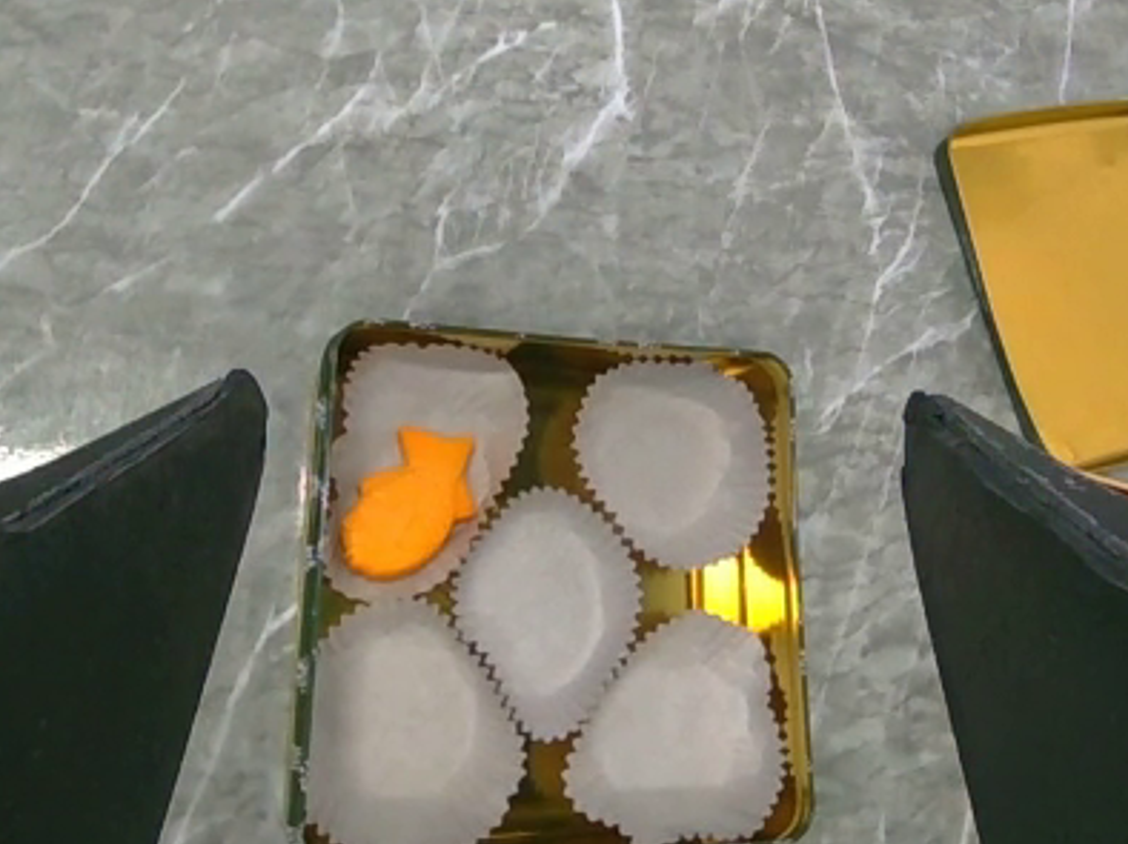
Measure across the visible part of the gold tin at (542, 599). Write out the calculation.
Actual size: about 17.7 cm
Opposite edges: (299, 599), (797, 599)
Size in pixels = 797 - 299 = 498 px
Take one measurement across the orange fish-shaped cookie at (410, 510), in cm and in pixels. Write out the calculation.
Actual size: about 5.8 cm
Opposite edges: (367, 574), (461, 437)
Size in pixels = sqrt((461 - 367)^2 + (574 - 437)^2) = 166 px
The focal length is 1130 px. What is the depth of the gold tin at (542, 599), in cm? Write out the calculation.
Distance from the camera = focal length * actual size / size in pixels = 1130 * 17.7 / 498 = 40.2 cm
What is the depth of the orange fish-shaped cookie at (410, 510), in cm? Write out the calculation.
Distance from the camera = focal length * actual size / size in pixels = 1130 * 5.8 / 166 = 39.5 cm
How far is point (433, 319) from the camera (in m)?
0.434
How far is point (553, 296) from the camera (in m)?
0.454
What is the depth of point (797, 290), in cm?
49.5
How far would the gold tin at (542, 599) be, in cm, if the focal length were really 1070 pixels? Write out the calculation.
Distance from the camera = focal length * actual size / size in pixels = 1070 * 17.7 / 498 = 38.0 cm
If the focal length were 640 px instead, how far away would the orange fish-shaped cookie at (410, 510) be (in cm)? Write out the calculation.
Distance from the camera = focal length * actual size / size in pixels = 640 * 5.8 / 166 = 22.4 cm
